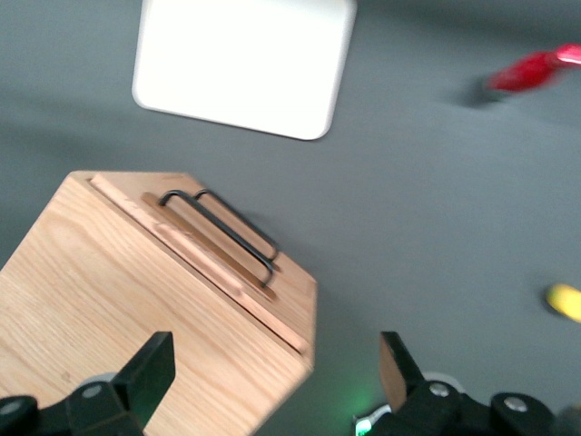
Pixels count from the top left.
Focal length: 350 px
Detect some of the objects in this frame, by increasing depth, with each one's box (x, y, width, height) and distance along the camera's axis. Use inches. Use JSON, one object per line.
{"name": "wooden box", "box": [0, 172, 316, 264], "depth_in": 13.8}
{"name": "red plastic object", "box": [487, 44, 94, 49], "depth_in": 18.9}
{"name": "white rectangular tray", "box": [133, 0, 223, 140], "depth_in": 26.2}

